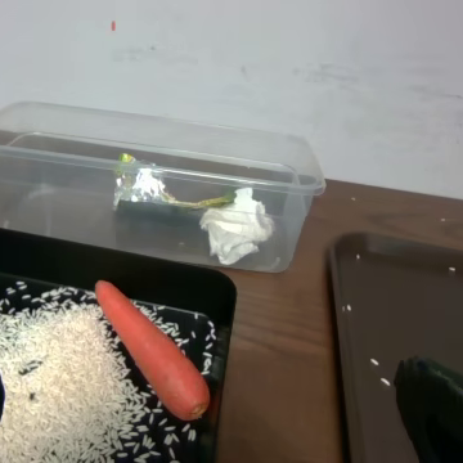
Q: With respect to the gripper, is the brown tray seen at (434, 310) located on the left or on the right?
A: That's right.
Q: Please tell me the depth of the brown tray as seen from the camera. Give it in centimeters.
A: Roughly 37.9 cm from the viewpoint.
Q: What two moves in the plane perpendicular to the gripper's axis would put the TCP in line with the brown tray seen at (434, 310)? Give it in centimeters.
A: The gripper should go 21.3 cm to the right and 15.9 cm down.
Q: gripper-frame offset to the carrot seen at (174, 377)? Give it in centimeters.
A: The TCP reaches the carrot seen at (174, 377) after a tool-frame translation of 1.6 cm to the left, 12.3 cm down and 12.2 cm forward.
